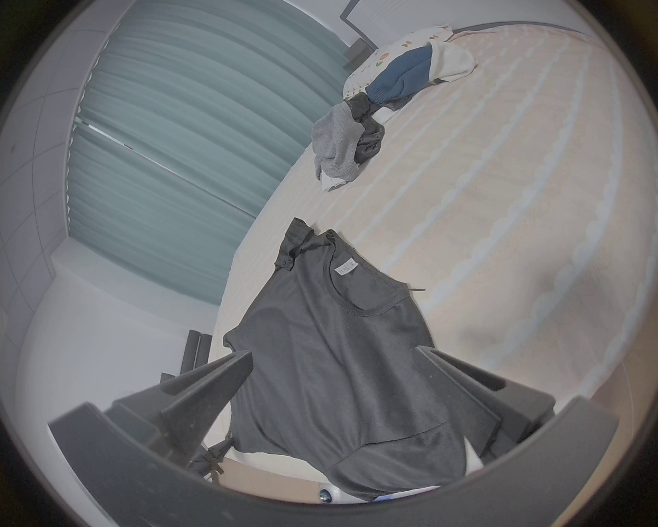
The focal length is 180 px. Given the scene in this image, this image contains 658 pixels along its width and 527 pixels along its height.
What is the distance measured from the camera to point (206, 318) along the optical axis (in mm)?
2153

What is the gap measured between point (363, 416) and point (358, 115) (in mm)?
564

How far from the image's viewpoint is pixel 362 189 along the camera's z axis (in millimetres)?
333

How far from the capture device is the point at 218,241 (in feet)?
5.575

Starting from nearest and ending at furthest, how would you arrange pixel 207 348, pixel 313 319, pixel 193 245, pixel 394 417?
1. pixel 394 417
2. pixel 313 319
3. pixel 193 245
4. pixel 207 348

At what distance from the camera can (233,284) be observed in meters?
0.971

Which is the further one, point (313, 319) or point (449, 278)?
point (313, 319)

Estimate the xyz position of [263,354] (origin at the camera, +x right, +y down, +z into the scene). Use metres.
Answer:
(-0.146, 0.203, 0.356)

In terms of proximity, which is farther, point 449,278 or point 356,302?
point 356,302

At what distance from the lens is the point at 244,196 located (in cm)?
147.4

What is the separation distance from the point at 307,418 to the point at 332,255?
259 millimetres

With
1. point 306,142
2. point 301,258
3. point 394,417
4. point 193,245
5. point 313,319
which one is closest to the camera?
point 394,417

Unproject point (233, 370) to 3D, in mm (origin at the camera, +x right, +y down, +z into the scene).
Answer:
(-45, 50, 70)

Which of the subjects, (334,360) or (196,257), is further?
(196,257)

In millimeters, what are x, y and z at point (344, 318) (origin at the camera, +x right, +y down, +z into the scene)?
(21, 73, 232)

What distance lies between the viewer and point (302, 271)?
0.361 meters

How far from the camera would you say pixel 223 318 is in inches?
33.55

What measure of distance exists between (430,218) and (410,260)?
0.059m

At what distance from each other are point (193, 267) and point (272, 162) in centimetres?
155.1

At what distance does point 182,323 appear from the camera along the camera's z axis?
1863 millimetres

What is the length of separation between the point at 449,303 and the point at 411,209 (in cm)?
13.6

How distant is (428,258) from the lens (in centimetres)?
17.9

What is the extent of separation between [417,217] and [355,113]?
342mm
